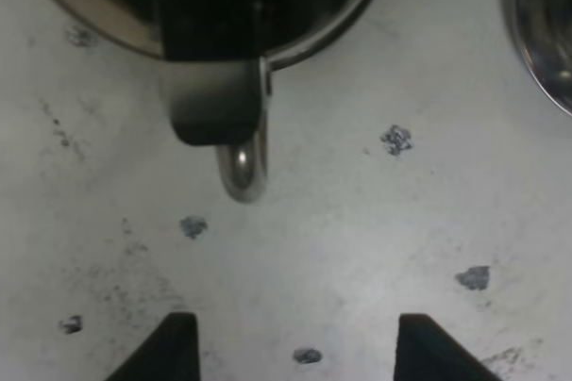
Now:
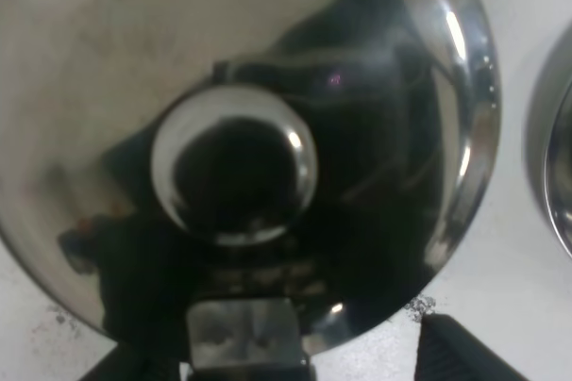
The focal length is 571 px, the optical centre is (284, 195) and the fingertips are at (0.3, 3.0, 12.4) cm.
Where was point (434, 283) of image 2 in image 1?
[405, 103]
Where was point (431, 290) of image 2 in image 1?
[405, 119]
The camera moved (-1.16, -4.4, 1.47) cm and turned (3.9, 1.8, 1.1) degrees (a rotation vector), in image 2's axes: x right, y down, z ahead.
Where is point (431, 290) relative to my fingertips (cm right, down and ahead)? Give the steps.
In image 1: (405, 119)
Lens distortion: small
Corrected for the turn = (405, 119) rotated by (-3.9, -1.8, -1.1) degrees = (385, 156)
Disparity in y = 156 - 290 = -134 px
Pixels from centre = 156 - 195 = -39 px
Depth = (focal length × move down - pixels from centre × move ahead) / disparity = (571 × (-4.4) - (-39) × 1.47) / (-134) = (-2512.4 - (-57.33)) / (-134) = -2455.07 / (-134) = 18.3 cm
Right of the camera = (x - centre x) × depth / focal length = (431 - 284) × 18.3 / 571 = 4.7 cm
Down from the camera = (y - centre y) × depth / focal length = (290 - 195) × 18.3 / 571 = 3.0 cm
Offset = (right, down, depth) - fingertips = (4.7, 3.0, 18.3) - (0.3, 3.0, 12.4) = (4.4, 0.0, 5.9) cm
Between the fingers? no
